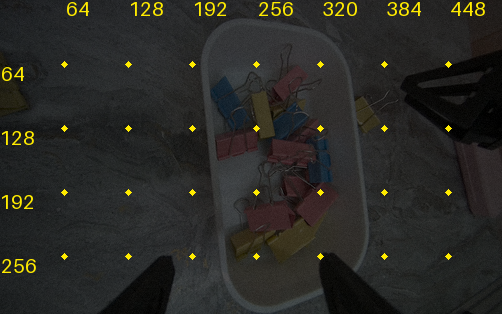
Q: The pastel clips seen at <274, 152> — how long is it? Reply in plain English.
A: At full length, the pastel clips seen at <274, 152> measure close to 5.5cm.
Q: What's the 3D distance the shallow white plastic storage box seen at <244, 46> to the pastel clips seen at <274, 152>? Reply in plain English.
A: Between the shallow white plastic storage box seen at <244, 46> and the pastel clips seen at <274, 152>, the distance is 10.5cm.
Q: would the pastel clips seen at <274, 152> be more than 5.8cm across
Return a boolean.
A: False
